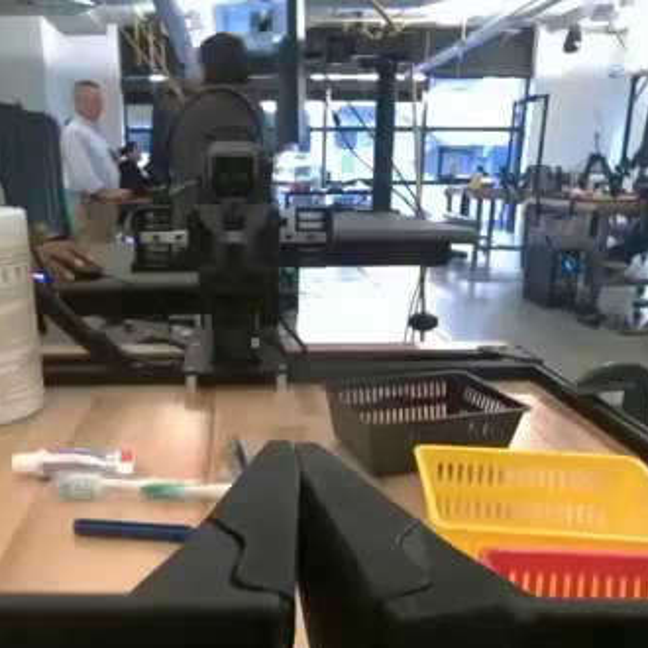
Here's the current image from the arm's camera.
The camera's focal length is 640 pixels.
- fingertip aim correction toward the red basket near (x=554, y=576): right: 6 inches; down: 7 inches
- fingertips to the red basket along approach axis: 7 inches
